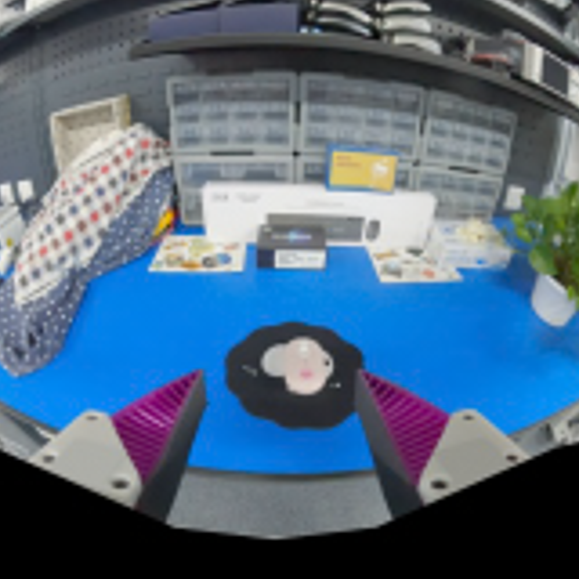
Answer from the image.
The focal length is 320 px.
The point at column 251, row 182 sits 27.9 inches from the camera.
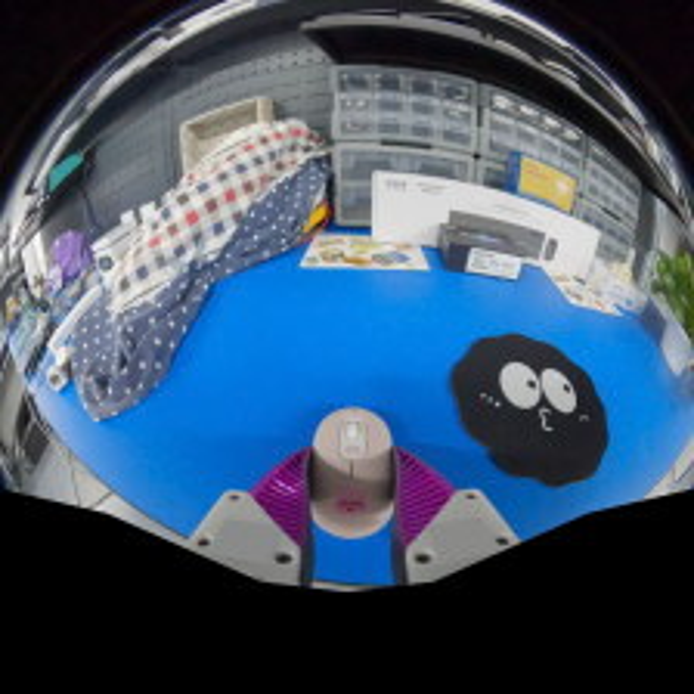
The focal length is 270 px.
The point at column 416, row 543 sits 2.6 inches from the camera.
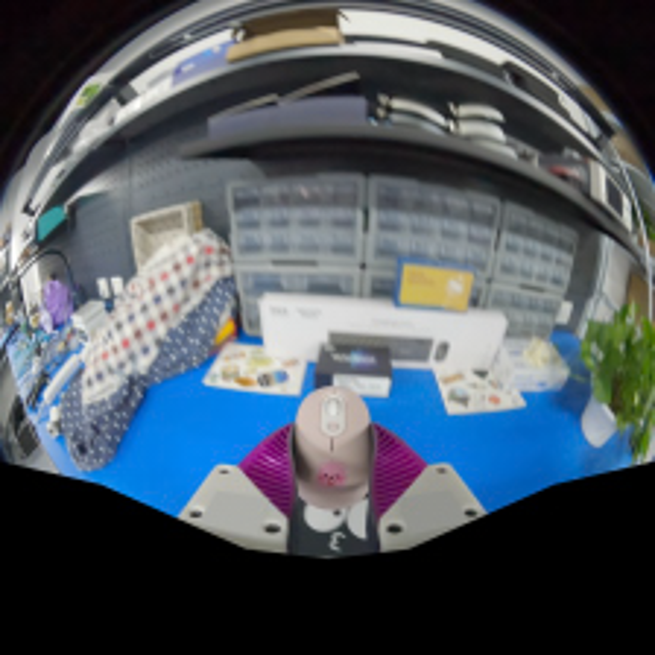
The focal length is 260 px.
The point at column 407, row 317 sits 19.4 inches from the camera.
